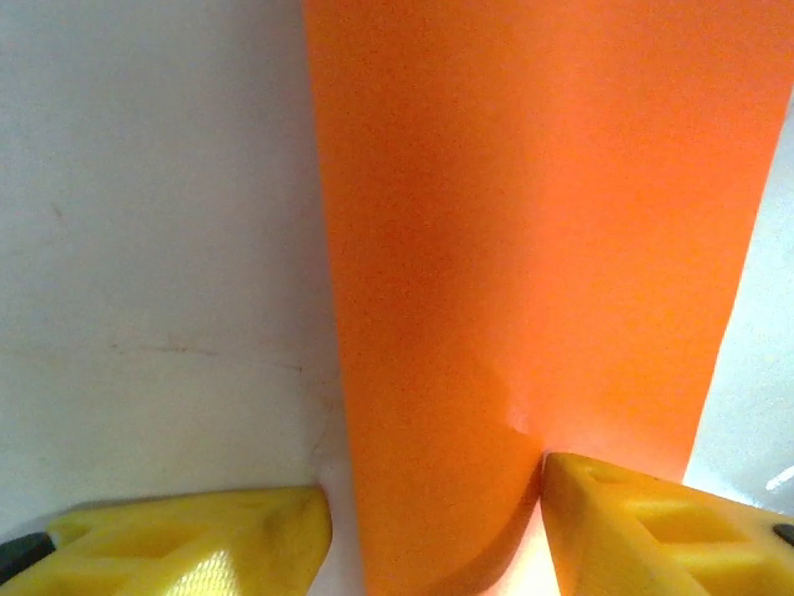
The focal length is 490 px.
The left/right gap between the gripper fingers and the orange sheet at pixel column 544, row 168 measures 2 centimeters right.
